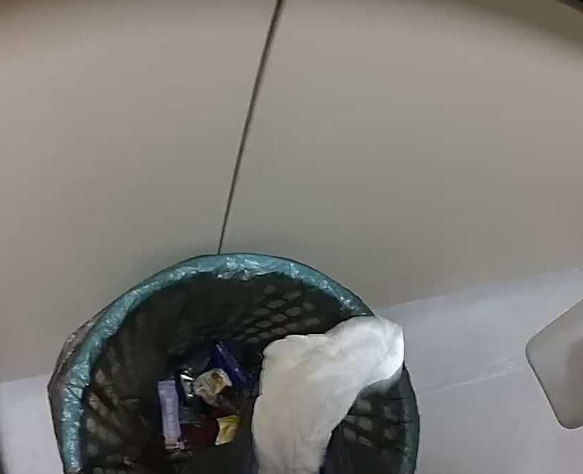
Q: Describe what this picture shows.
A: A lined mesh bin with small wrappers inside stands against a pale panelled surface, with a soft-looking white object over its rim.
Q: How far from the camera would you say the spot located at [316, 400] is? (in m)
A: 0.097m.
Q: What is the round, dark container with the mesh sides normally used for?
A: It is normally used for collecting rubbish.
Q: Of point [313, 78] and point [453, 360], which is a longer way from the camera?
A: Point [453, 360].
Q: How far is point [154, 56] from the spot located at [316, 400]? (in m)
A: 0.142m.
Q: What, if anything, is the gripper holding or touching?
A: No gripper contact is clearly visible
